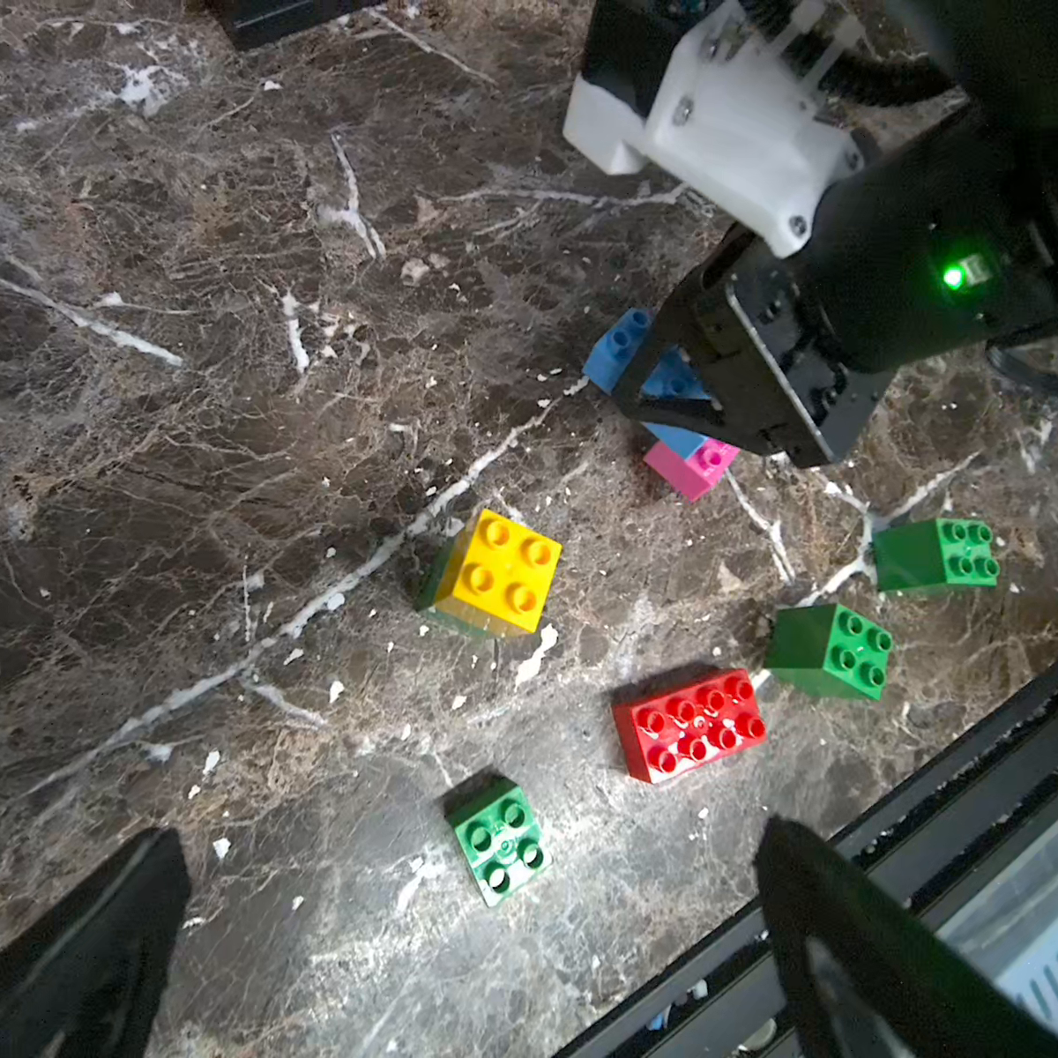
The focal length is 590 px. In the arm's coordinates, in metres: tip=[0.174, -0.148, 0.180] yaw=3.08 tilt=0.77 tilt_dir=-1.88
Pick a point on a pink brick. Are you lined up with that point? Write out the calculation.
Pink brick: pixel (694, 465)
Spot straight below the gripper: (371, 748)
Offset right in the image ≈ 0.149 m
Offset up in the image ≈ 0.119 m
Image right, in the arm's axes = (cos(yaw), sin(yaw)) = (cos(3.08), sin(3.08)) = (-0.998, 0.062)
Image up, in the arm's axes = (-sin(yaw), cos(yaw)) = (-0.062, -0.998)
Move = offset right × image right + offset up × image up = 0.149 × (-0.998, 0.062) + 0.119 × (-0.062, -0.998) = (-0.156, -0.110) m
Goal = tip + move = (0.174, -0.148) + (-0.156, -0.110) = (0.018, -0.258) m
Distance to move = √((-0.156)² + (-0.110)²) = 0.191 m
Lined up (within 0.02 m)? 0.191 ≥ 0.02, so no
